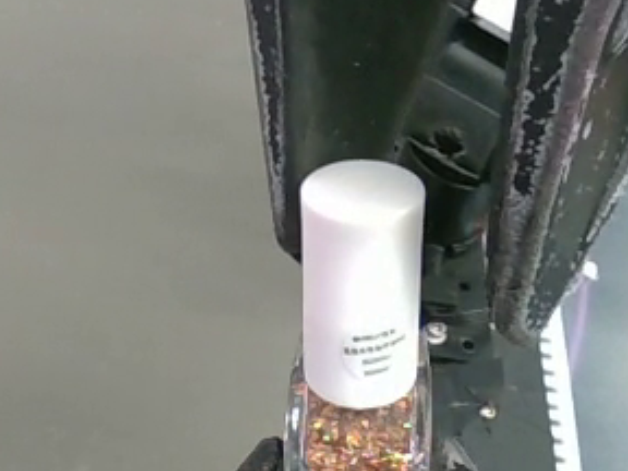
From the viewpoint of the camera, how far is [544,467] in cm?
42.9

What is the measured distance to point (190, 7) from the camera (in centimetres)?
60.4

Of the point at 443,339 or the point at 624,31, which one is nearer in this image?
the point at 624,31

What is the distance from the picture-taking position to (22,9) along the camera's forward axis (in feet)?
1.855

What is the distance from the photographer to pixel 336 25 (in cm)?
10.3

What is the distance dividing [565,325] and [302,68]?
424mm

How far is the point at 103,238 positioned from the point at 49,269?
0.113 ft

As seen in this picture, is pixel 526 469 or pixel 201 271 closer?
pixel 526 469

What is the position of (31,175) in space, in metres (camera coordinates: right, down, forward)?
(-0.154, -0.032, 0.482)

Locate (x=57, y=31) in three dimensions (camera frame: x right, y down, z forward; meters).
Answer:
(-0.159, -0.125, 0.560)

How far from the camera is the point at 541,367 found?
0.470 m

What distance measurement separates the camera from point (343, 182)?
105 mm

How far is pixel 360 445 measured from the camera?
113 mm

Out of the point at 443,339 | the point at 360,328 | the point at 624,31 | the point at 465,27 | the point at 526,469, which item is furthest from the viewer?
the point at 443,339

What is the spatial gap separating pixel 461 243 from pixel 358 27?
1.285 feet

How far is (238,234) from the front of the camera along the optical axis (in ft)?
1.602

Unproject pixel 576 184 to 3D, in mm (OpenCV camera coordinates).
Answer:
(29, -6, 94)

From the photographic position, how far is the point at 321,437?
0.114 meters

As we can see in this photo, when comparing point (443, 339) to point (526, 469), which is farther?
point (443, 339)

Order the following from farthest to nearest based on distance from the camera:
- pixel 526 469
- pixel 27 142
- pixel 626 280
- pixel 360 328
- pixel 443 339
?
pixel 626 280 > pixel 27 142 > pixel 443 339 > pixel 526 469 > pixel 360 328

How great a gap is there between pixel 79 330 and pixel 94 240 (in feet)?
0.187

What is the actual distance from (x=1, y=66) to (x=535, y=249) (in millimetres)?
493
